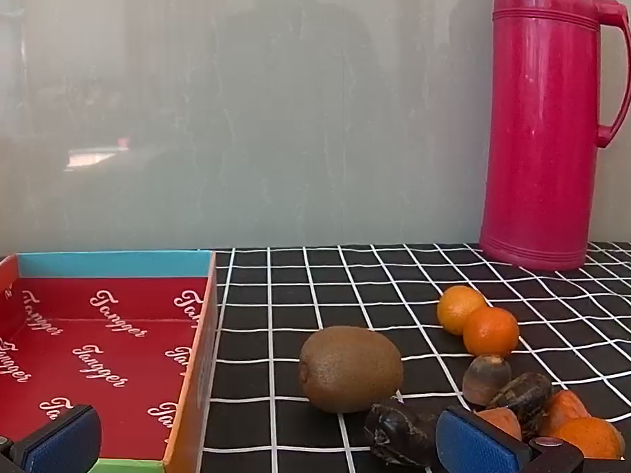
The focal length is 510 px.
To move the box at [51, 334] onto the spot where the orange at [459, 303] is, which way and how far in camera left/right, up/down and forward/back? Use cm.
right: 30.3, up: 2.4, back: 1.3
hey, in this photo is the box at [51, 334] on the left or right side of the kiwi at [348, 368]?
left
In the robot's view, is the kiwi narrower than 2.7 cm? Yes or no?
no
